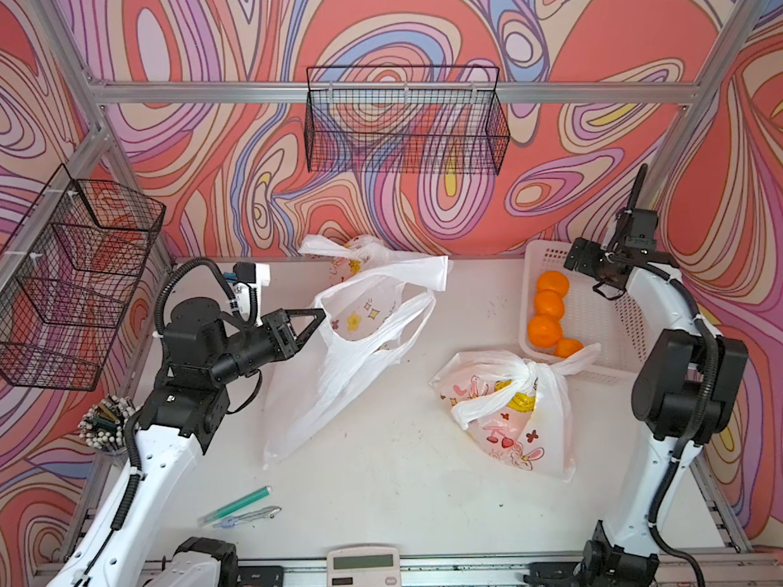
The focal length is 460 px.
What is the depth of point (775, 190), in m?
0.757
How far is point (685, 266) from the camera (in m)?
0.979
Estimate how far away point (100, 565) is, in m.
0.410
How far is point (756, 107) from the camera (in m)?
0.802
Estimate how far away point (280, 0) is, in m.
0.815
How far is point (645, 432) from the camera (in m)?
0.600
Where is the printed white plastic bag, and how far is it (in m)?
(518, 410), 0.832 m
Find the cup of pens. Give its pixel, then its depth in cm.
(104, 421), 77.1 cm
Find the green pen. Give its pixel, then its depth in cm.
(206, 518), 81.2 cm
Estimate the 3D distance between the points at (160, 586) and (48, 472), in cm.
40.8
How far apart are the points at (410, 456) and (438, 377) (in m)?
0.179
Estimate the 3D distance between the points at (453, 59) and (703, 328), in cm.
64.7
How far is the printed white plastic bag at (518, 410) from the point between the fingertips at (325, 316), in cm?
39.8
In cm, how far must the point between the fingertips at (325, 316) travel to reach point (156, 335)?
24.4
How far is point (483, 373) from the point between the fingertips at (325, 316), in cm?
32.3
